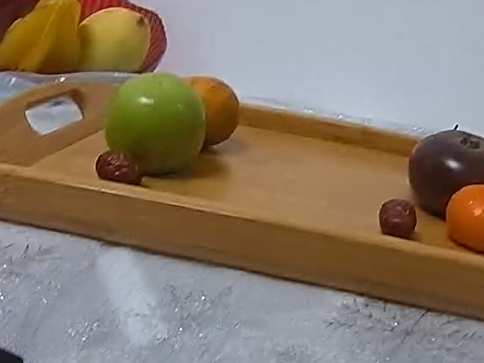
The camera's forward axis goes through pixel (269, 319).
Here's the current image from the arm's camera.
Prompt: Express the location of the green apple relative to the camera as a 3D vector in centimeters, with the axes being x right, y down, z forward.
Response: (-5.1, -8.6, 32.9)

